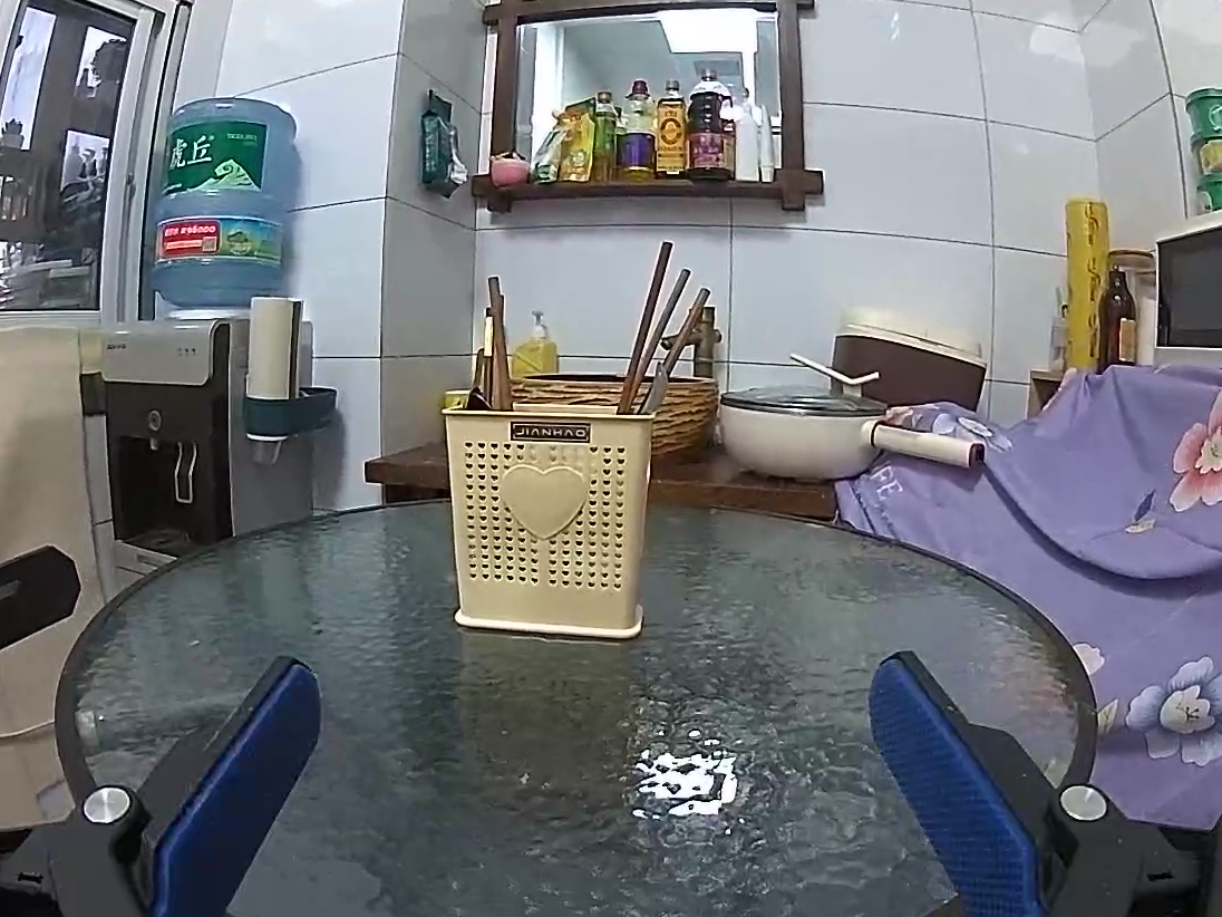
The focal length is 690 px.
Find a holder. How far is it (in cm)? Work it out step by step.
Position in the image: (548, 486)
Edge pixels: (536, 631), (549, 406)
Span in the image = √((549 − 536)² + (631 − 406)²) = 225 px
Physical span ≈ 16.0 cm
Distance from the camera = focal length × physical span / span in the image = 690 × 16.0 / 225 = 49.1 cm
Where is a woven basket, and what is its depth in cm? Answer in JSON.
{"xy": [684, 421], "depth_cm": 114.7}
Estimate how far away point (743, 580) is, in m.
0.605
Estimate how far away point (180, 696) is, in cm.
34.4
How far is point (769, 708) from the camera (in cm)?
37.5
